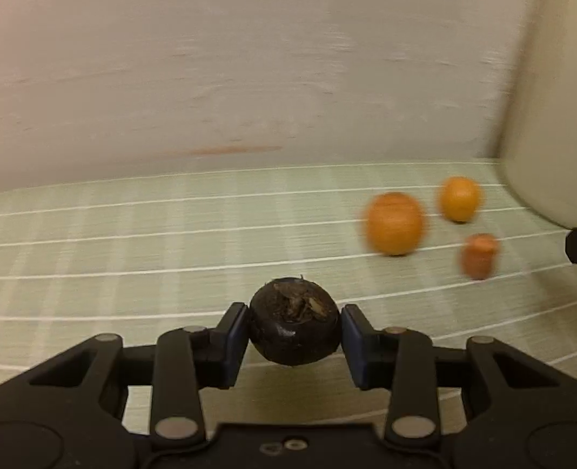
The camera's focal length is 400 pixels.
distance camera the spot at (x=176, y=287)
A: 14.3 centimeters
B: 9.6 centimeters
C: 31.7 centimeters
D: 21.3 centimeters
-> D
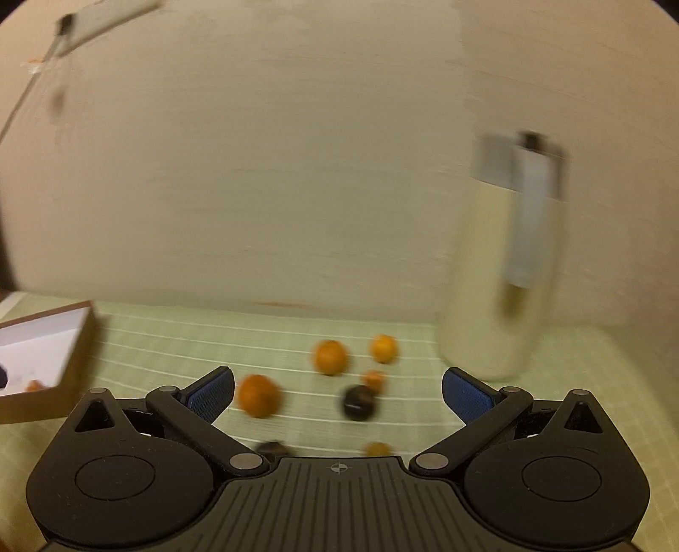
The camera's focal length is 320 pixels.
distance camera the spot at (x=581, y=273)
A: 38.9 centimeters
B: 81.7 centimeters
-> A
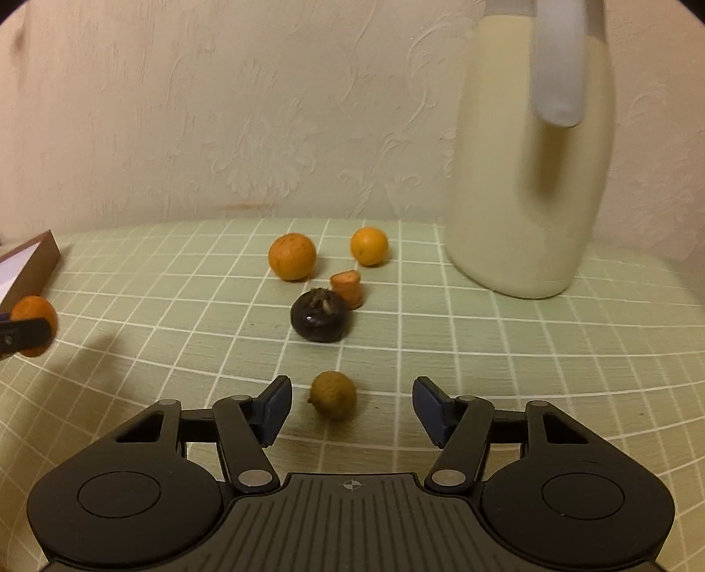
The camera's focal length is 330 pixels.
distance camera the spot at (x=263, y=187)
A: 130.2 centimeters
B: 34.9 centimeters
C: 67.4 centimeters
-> B
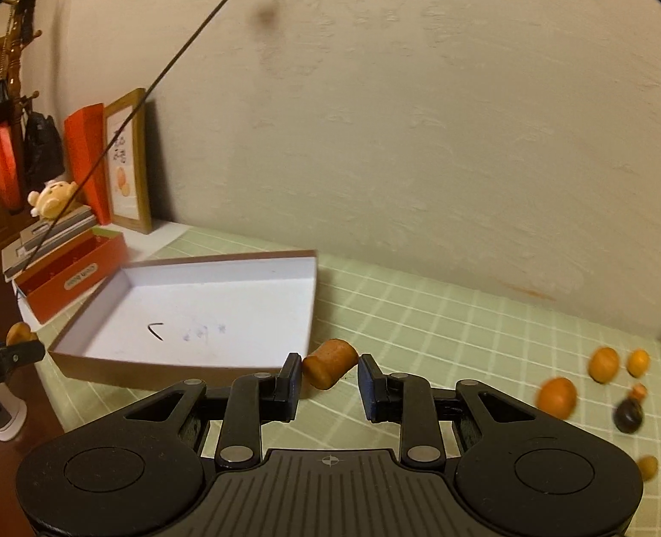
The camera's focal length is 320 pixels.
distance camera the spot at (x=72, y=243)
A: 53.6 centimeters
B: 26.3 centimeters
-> A
